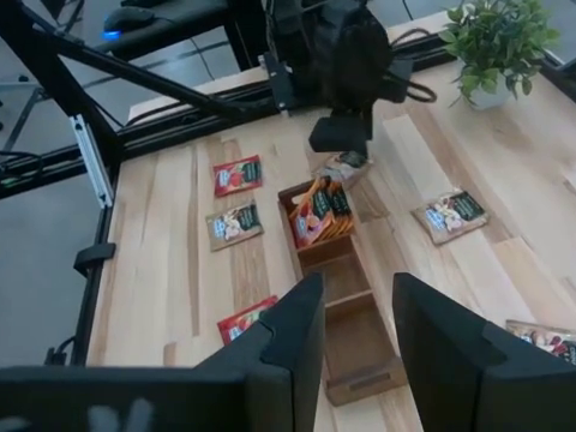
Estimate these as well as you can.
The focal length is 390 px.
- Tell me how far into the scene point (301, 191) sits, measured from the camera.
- ~485 mm
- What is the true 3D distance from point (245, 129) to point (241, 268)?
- ~288 mm
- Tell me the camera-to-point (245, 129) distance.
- ~692 mm
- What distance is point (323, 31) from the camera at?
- ~398 mm
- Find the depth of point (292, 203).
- ~497 mm
